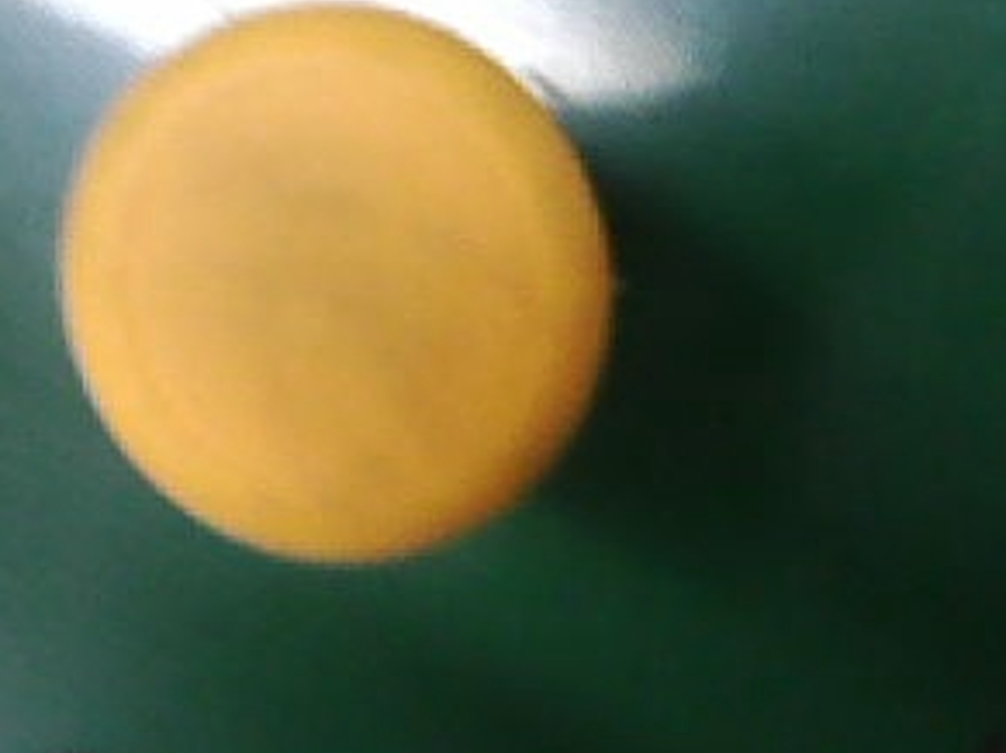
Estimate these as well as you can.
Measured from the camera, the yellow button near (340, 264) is 11.7 cm away.
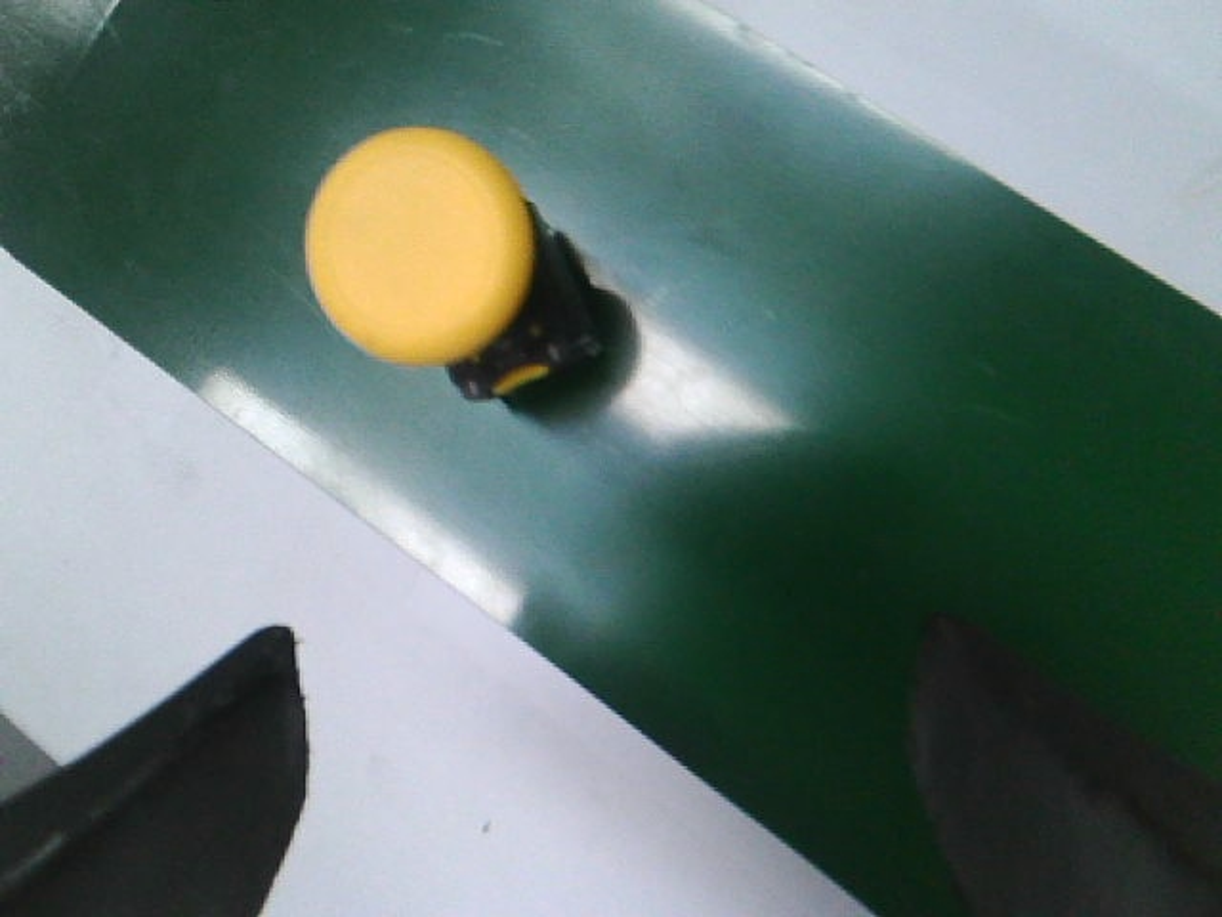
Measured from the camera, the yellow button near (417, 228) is 15.1 cm away.
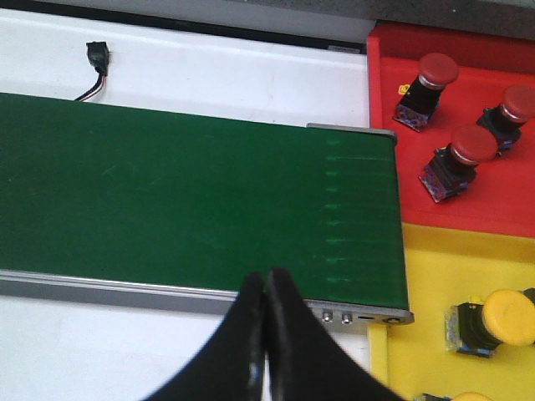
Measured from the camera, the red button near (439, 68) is 38.4 cm away.
